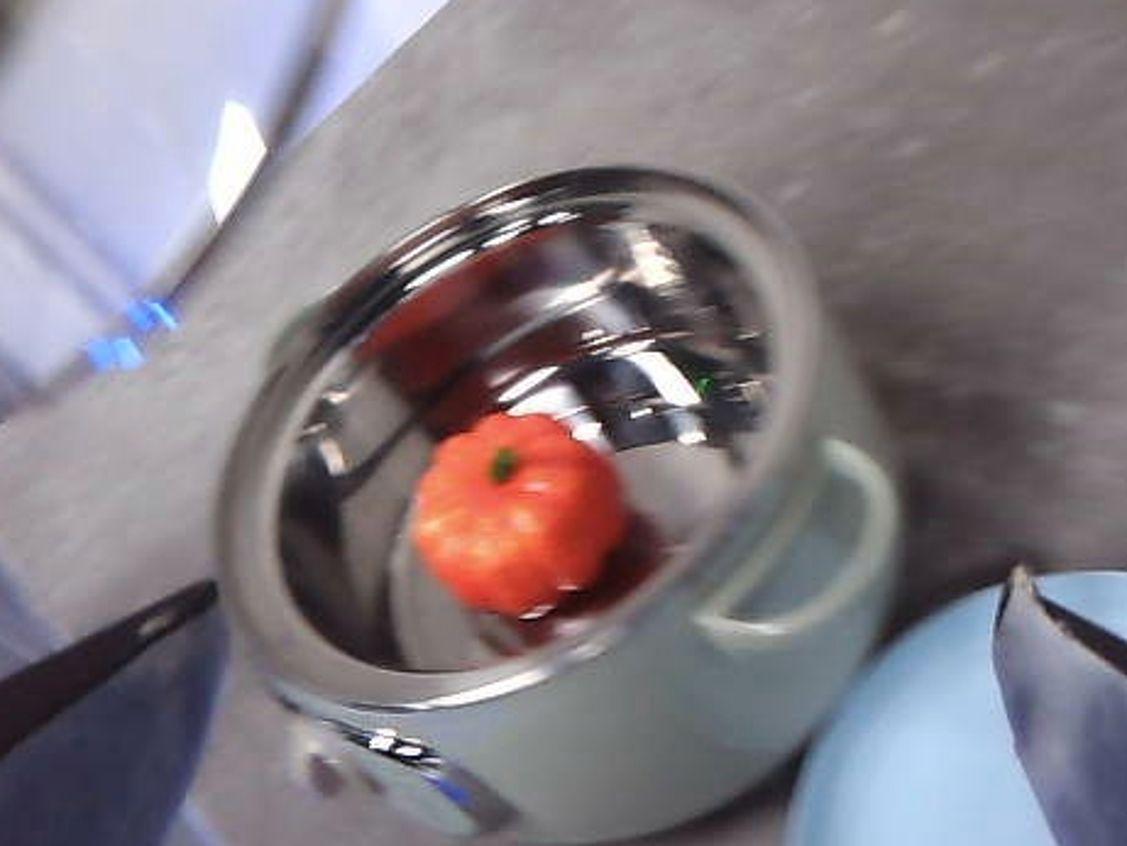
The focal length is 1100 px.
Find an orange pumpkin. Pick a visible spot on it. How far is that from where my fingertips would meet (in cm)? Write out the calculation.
Where the fingertips would meet: pixel (614, 610), depth ≈ 13.4 cm
Orange pumpkin: pixel (519, 512), depth ≈ 39.5 cm
Forward = object depth − fingertip depth = 39.5 − 13.4 = 26.1 cm
Right of the fingertips ≈ -3.5 cm
Down from the fingertips ≈ 1.5 cm
Total distance = √(forward² + right² + down²) = √(26.1² + (-3.5)² + 1.5²) = 26.4 cm
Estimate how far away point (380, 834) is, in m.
0.46
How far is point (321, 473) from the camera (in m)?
0.45
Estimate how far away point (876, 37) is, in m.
0.64
